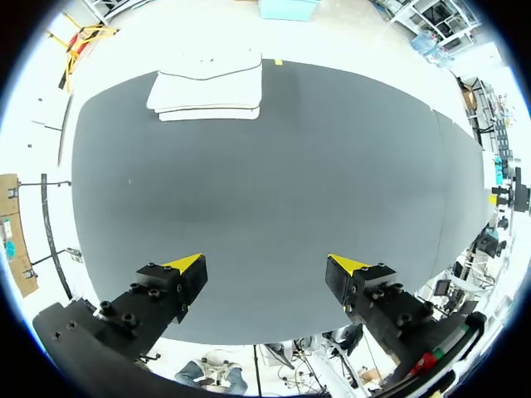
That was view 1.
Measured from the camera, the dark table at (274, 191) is 12.6in away.
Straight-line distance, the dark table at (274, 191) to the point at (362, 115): 10.8in.
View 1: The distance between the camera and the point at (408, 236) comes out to 14.6in.
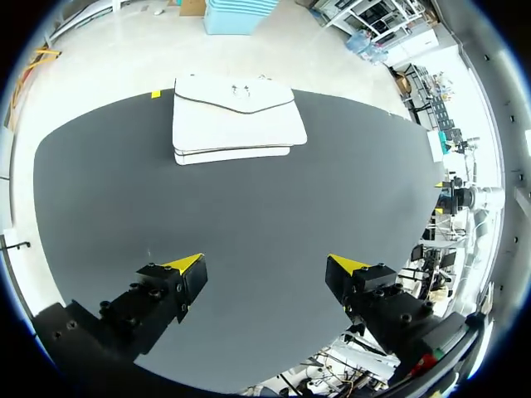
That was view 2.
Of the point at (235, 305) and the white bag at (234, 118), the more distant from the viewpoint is the point at (235, 305).
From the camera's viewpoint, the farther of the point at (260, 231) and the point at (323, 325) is the point at (323, 325).
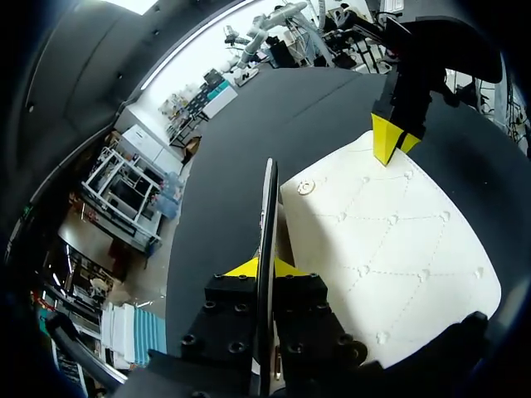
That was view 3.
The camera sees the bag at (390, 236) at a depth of 3.9in.
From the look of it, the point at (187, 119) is 177.8in from the camera.
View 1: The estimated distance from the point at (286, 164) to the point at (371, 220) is 9.2in.
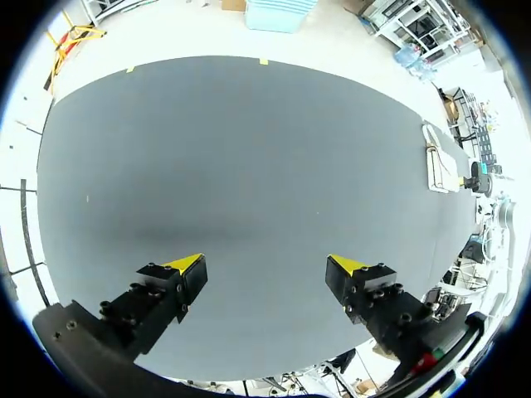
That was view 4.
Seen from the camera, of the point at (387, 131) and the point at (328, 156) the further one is the point at (387, 131).
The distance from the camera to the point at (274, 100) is 10.4in.
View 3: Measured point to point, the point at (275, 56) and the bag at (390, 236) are 181.9in apart.
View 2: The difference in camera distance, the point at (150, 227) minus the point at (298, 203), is -4.3in.
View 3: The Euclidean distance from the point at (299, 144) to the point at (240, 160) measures 7.0in.
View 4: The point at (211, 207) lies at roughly 9.5in from the camera.
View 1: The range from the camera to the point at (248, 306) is 13.1in.
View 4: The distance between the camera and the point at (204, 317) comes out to 9.1in.
